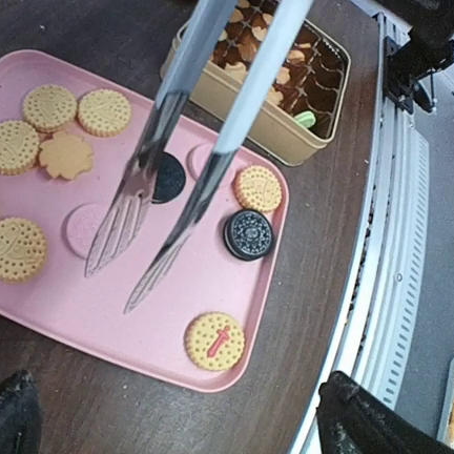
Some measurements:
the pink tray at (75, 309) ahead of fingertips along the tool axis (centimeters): 13.3
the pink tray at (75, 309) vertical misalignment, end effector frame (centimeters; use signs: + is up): -8.1
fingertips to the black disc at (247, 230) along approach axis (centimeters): 20.7
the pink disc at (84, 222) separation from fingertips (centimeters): 19.5
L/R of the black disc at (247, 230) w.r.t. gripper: right
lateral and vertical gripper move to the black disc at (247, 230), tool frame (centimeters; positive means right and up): [5.8, -5.2]
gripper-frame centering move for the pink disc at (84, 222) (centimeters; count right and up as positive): [-7.4, -3.0]
